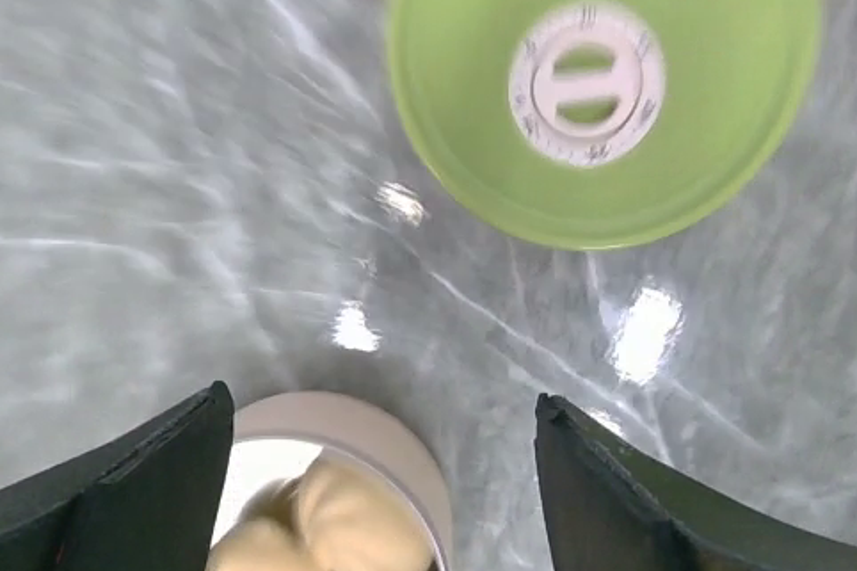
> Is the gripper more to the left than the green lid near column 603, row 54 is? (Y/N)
Y
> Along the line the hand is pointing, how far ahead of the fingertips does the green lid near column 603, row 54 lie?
Around 100 mm to go.
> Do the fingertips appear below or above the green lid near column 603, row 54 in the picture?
The fingertips appear below the green lid near column 603, row 54 in the picture.
